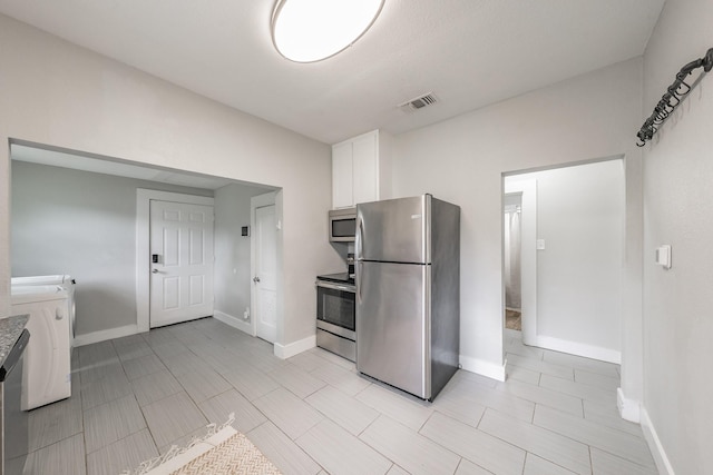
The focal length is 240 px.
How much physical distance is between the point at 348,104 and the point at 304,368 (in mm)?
2687

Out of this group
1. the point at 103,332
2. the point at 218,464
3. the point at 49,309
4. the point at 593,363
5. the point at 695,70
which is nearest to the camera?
the point at 695,70

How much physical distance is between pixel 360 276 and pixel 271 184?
55.1 inches

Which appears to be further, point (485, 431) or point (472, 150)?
point (472, 150)

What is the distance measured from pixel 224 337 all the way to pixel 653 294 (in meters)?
4.27

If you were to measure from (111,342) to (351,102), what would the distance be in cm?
427

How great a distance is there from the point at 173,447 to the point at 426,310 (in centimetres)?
193

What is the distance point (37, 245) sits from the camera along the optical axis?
9.83 feet

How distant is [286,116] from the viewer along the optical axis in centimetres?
254

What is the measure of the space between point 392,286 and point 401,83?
1.71 meters

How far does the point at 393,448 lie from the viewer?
1.55m

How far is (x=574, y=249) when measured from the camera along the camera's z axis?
9.31 feet

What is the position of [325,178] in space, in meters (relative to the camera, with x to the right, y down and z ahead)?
(-0.41, -0.79, 3.23)

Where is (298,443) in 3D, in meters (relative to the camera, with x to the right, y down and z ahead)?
(-0.38, 1.36, 1.60)

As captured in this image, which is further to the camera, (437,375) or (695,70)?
(437,375)

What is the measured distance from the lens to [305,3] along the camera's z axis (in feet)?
3.49

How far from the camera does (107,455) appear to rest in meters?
1.50

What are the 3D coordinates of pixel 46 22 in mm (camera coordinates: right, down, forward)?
(-1820, -1261, 1426)

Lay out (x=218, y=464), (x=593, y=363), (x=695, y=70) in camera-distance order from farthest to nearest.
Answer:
(x=593, y=363) > (x=218, y=464) > (x=695, y=70)

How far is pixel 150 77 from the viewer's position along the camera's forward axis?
1.88m

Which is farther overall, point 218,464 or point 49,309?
point 49,309

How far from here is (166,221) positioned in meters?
3.91

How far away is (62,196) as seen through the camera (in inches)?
125
